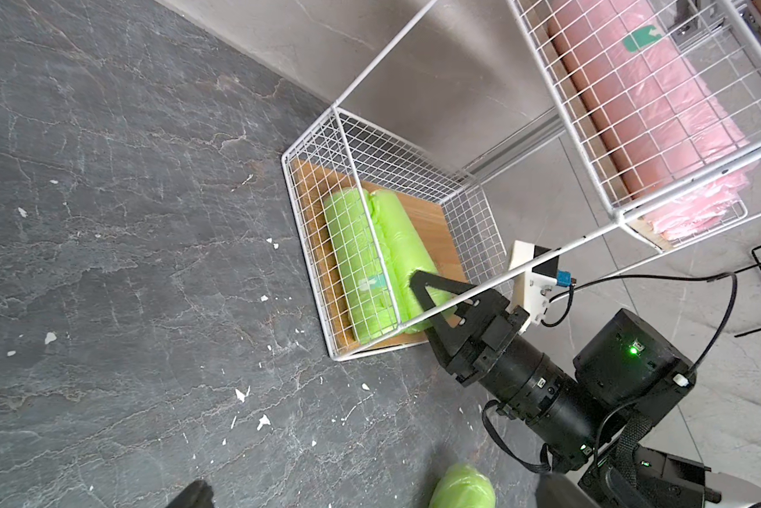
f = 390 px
Operator: If the wrist camera were rolled a full turn about its viewing axis before the shot, which side of the outermost pink roll near <668, 130> would the light green roll near <342, 207> appear on, left or right?
Robot: Left
Operator: Were the photo printed and hung upside down on a wall, which of the light green roll near <342, 207> or the outermost pink roll near <668, 130> would be seen nearer the ceiling?
Robot: The light green roll
Operator: If the two objects were slid sideways until they lined up along the camera's line of sight, which would block the other from view, the light green roll near <342, 207> or the outermost pink roll near <668, 130>?
Robot: The outermost pink roll
Operator: When pixel columns are numbered from the right, which object has the smaller column index, the outermost pink roll near <668, 130> or the light green roll near <342, 207>?
Robot: The outermost pink roll
